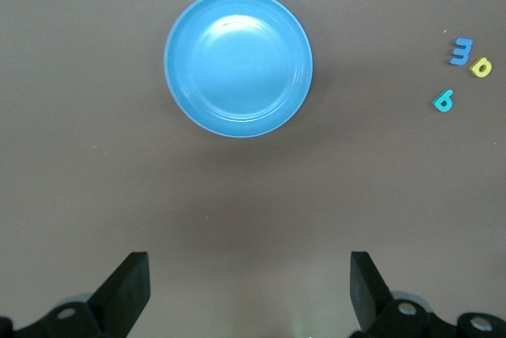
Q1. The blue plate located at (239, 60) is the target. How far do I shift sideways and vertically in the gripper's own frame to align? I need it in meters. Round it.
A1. The gripper should go 0.04 m to the left and 0.13 m up.

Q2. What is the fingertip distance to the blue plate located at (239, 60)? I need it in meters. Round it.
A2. The blue plate is 0.35 m away.

